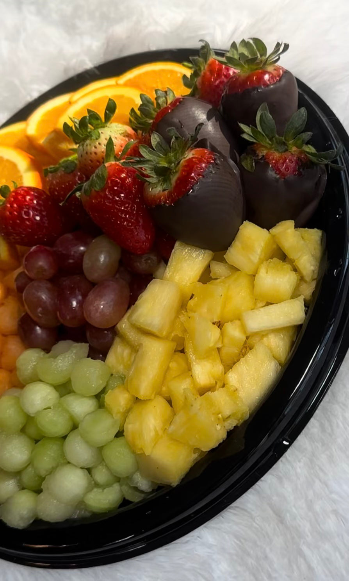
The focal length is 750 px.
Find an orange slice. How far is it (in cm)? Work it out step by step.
Pixel: (101, 102)
Opposite edges: (61, 115), (139, 96)
Size in pixels = √((139 - 61)² + (115 - 96)²) = 80 px
Real size ≈ 4.6 cm
Distance from the camera = focal length × real size / size in pixels = 750 × 4.6 / 80 = 43.1 cm
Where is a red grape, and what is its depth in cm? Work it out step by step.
Pixel: (72, 300)
Opposite edges: (69, 326), (77, 274)
Size in pixels = √((77 - 69)² + (326 - 274)²) = 53 px
Real size ≈ 2.6 cm
Distance from the camera = focal length × real size / size in pixels = 750 × 2.6 / 53 = 36.8 cm
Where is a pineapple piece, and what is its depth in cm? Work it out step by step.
Pixel: (253, 375)
Opposite edges: (243, 400), (266, 347)
Size in pixels = √((266 - 243)² + (400 - 347)²) = 58 px
Real size ≈ 2.6 cm
Distance from the camera = focal length × real size / size in pixels = 750 × 2.6 / 58 = 33.6 cm
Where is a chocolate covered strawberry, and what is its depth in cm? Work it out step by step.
Pixel: (282, 170)
Opposite edges: (265, 103), (284, 218)
Size in pixels = √((284 - 265)² + (218 - 103)²) = 117 px
Real size ≈ 5.4 cm
Distance from the camera = focal length × real size / size in pixels = 750 × 5.4 / 117 = 34.6 cm
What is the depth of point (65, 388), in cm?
36.8
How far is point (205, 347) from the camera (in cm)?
33.9
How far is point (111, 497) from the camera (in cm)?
34.6
